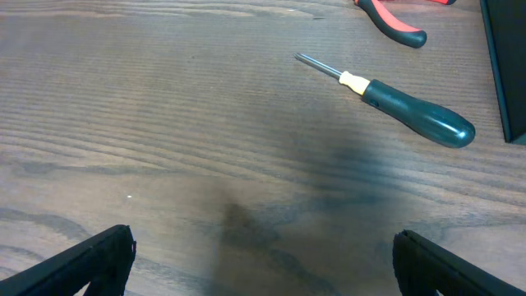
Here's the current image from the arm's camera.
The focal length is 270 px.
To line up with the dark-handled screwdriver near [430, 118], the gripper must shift right.
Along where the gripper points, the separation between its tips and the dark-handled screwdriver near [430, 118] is 100 mm.
